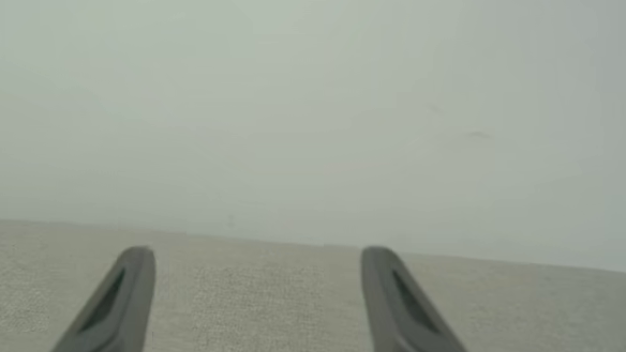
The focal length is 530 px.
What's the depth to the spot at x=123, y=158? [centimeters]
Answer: Roughly 61.0 cm from the viewpoint.
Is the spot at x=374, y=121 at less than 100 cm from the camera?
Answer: Yes
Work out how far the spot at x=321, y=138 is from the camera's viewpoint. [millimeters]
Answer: Roughly 595 mm from the viewpoint.
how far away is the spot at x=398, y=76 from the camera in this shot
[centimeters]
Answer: 57.2 cm.
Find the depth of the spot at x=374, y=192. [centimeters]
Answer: About 61.2 cm.
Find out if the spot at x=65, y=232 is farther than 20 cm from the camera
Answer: Yes
